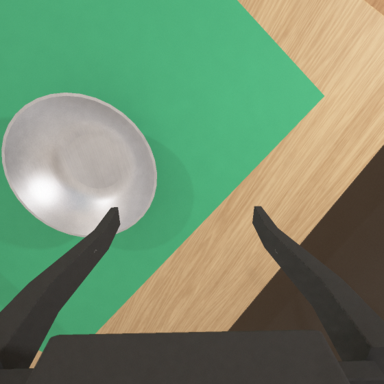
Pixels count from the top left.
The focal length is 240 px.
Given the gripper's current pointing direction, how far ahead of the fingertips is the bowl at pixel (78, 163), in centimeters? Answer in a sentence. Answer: Only counting the approach direction, the bowl at pixel (78, 163) is forward of the fingertip plane by 14.9cm.
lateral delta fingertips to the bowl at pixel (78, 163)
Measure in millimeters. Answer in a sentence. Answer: Centering the tool tip on the bowl at pixel (78, 163) calls for a sideways translation of 139mm to the left.
